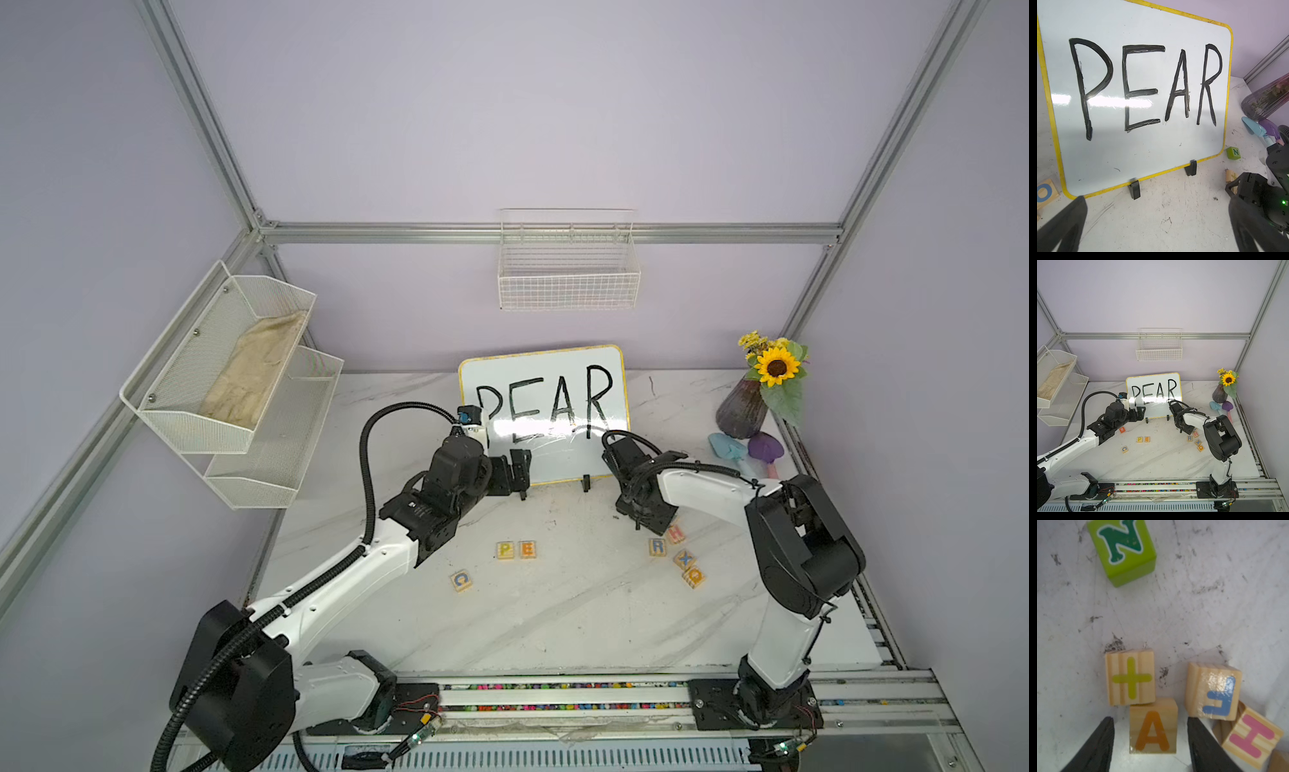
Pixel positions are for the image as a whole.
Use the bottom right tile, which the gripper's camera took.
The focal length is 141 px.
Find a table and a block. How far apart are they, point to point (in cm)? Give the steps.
Table: pixel (1037, 672), depth ≈ 9.9 cm
Block: pixel (1153, 727), depth ≈ 8.9 cm
Offset across the image ≈ 8.6 cm
Depth offset = 9.9 - 8.9 = 1.0 cm
Straight-line distance = √(offset across the image² + depth offset²) = √(8.6² + 1.0²) = 8.7 cm
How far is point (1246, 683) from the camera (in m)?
0.10
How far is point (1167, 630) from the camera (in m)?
0.10
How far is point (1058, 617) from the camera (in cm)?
9.6
